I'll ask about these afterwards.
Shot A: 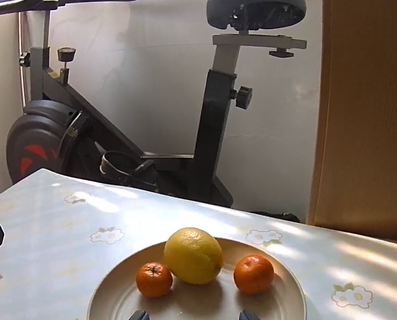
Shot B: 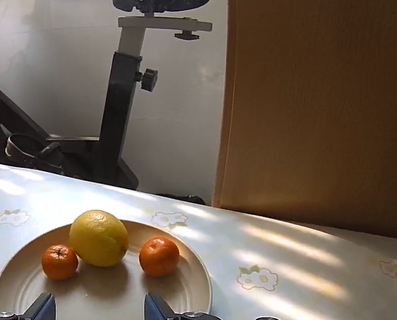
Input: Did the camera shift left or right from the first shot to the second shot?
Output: Right.
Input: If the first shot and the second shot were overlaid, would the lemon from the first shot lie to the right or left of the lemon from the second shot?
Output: Right.
